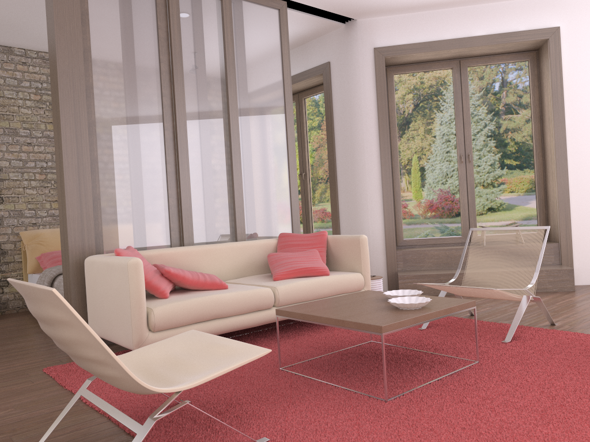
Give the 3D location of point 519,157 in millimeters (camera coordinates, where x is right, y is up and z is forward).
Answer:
(2688, 756, 6120)

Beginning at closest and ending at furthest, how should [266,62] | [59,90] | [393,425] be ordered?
1. [393,425]
2. [59,90]
3. [266,62]

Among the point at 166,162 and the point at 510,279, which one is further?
the point at 166,162

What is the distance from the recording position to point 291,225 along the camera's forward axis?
17.5ft

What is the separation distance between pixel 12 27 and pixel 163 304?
13.9 ft

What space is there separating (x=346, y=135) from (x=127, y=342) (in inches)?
155

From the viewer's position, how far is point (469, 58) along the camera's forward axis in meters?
6.20

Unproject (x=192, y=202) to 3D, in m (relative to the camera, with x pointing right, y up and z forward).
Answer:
(-0.93, 0.17, 4.65)

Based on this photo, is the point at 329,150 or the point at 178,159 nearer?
the point at 178,159

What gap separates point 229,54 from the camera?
16.0 feet

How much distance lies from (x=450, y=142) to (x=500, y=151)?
602mm

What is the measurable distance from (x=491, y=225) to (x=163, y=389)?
17.1 feet

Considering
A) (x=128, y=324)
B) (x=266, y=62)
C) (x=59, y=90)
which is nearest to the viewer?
(x=128, y=324)

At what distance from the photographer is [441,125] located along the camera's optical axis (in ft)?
20.6

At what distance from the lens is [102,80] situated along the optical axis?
4.21 metres

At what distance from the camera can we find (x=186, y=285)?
372 centimetres

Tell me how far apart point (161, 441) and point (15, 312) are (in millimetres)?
4846

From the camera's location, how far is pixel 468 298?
5.28 metres

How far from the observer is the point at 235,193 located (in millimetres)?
4882

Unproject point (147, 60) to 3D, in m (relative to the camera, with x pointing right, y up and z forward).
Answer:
(-1.29, 1.40, 4.47)

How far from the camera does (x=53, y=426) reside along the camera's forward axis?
88.4 inches

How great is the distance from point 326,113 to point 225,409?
4661 mm
